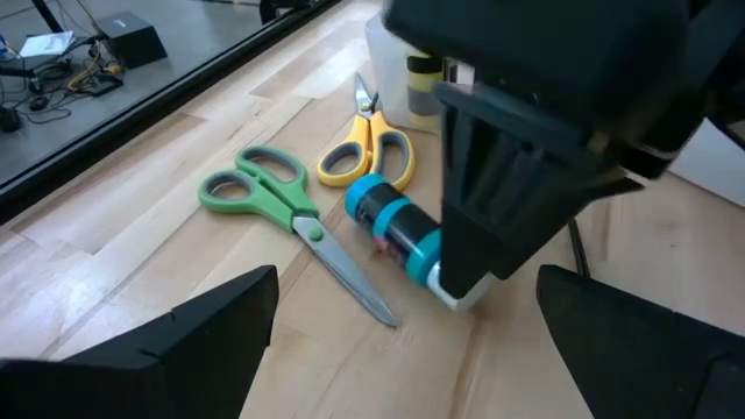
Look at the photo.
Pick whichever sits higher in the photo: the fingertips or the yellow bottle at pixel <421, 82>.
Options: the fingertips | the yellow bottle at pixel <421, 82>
the yellow bottle at pixel <421, 82>
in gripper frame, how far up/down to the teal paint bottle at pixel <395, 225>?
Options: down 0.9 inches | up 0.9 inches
down 0.9 inches
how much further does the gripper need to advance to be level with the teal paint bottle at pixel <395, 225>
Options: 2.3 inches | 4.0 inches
4.0 inches
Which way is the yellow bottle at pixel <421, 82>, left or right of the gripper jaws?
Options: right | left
right
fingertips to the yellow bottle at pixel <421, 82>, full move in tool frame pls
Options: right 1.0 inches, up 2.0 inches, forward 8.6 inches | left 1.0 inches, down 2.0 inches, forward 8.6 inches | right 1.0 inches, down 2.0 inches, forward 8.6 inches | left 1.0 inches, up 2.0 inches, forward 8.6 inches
right 1.0 inches, up 2.0 inches, forward 8.6 inches
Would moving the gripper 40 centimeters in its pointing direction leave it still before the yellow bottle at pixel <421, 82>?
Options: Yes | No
No
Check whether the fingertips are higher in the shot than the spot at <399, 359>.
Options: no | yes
yes
